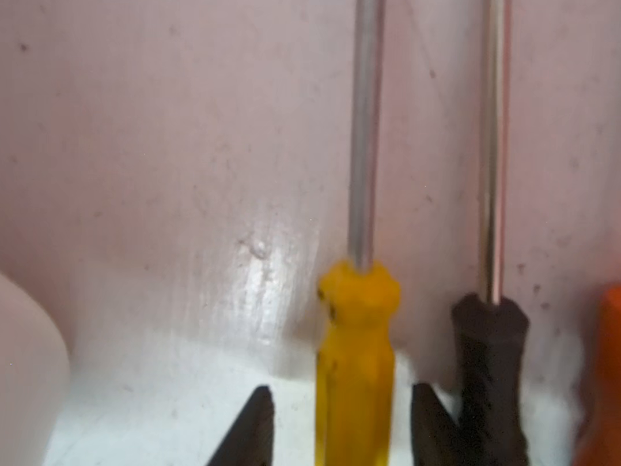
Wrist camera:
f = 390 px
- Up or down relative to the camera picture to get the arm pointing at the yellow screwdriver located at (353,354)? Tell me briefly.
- It has to go up to point at the yellow screwdriver located at (353,354).
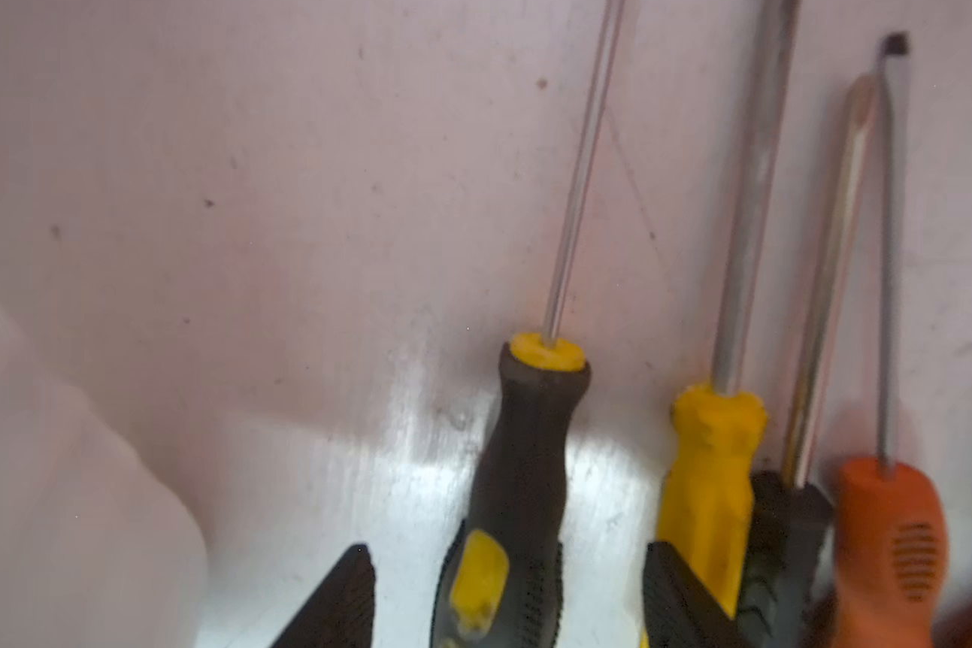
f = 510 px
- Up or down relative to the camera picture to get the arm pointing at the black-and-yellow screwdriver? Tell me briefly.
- It has to go up to point at the black-and-yellow screwdriver.
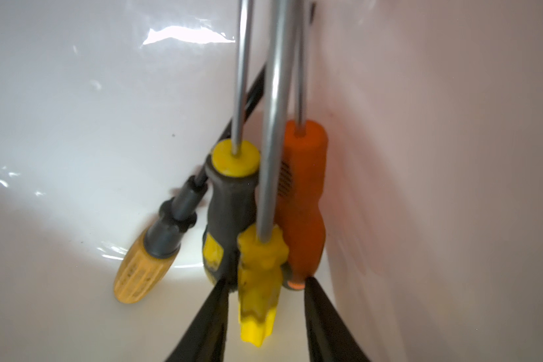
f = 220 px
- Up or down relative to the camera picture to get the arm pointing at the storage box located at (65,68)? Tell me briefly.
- It has to go up to point at the storage box located at (65,68).
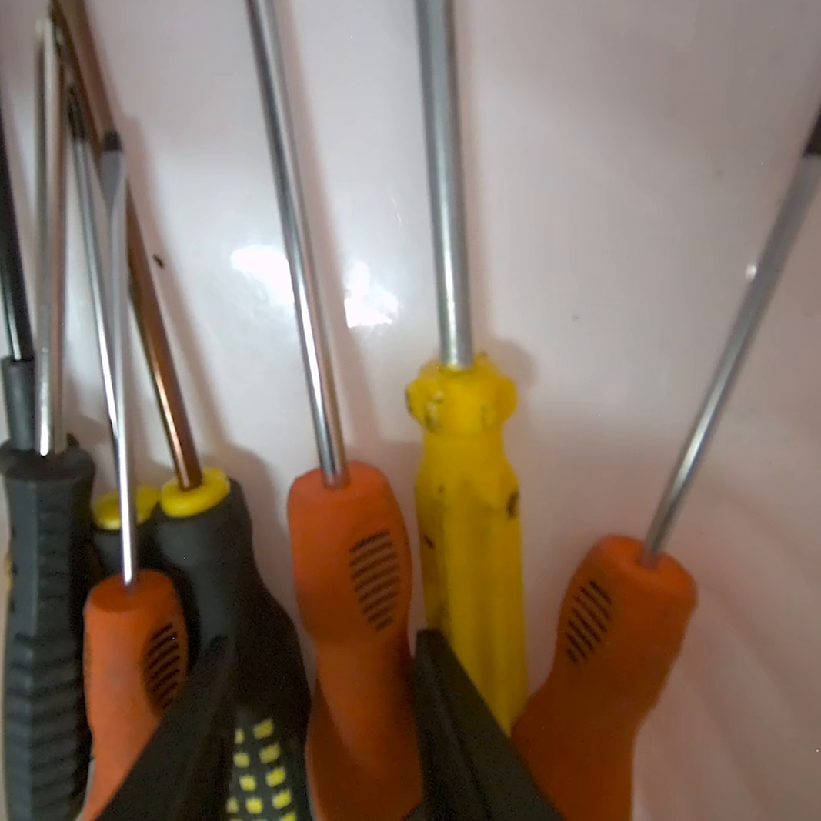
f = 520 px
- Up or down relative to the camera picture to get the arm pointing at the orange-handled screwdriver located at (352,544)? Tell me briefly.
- It has to go up to point at the orange-handled screwdriver located at (352,544).
